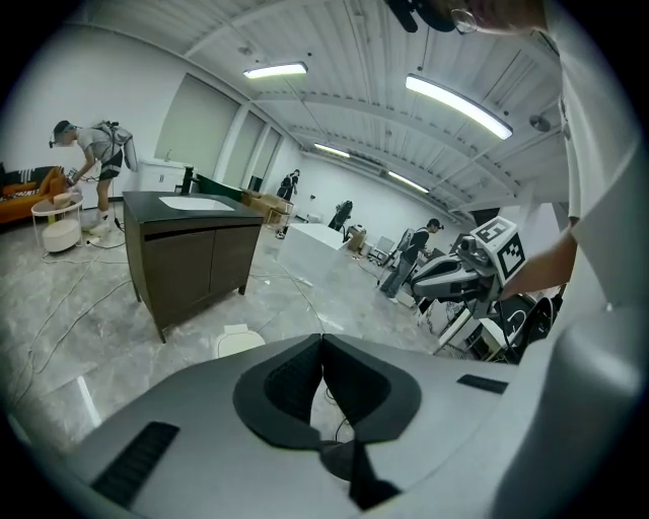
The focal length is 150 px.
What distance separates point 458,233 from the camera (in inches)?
160.39

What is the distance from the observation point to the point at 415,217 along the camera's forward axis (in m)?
4.456

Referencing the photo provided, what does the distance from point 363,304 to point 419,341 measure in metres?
0.926

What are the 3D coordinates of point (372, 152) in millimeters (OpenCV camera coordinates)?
(1278, -2754, 3335)

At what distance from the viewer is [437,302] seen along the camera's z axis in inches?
76.11

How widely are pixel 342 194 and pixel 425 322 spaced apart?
4.504 m

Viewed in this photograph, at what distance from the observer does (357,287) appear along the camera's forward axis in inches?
96.94

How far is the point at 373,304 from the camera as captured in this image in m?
2.147

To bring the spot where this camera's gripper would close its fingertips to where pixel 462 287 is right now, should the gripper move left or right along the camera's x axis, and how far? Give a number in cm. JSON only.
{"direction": "right", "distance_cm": 21.2}

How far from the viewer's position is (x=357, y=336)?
4.628 feet

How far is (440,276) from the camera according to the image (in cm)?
21.0

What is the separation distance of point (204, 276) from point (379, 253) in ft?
14.875

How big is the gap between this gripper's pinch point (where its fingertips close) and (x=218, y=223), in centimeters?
83.0

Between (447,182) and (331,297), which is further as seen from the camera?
(447,182)

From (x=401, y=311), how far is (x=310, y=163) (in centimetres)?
545.4

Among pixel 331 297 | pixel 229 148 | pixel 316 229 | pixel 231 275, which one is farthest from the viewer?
pixel 229 148

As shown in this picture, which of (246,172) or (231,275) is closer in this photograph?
(231,275)

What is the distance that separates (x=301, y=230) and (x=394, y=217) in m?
3.949

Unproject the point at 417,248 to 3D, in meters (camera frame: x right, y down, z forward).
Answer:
(1.396, -0.165, 2.044)

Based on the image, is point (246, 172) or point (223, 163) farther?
point (246, 172)

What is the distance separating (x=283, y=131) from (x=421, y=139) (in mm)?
3864

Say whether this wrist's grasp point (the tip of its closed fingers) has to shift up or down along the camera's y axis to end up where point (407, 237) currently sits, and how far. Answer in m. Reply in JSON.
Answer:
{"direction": "up", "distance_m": 0.378}

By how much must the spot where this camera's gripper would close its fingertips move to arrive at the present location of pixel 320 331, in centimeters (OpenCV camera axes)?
(-2.3, 58.9, 117.6)

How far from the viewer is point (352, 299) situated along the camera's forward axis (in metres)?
2.041

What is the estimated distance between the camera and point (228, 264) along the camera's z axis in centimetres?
91.2

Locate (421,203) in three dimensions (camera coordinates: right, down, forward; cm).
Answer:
(320.6, -185.0, 430.1)

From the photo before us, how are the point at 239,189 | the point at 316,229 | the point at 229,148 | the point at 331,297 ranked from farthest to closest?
the point at 239,189 > the point at 229,148 > the point at 316,229 > the point at 331,297
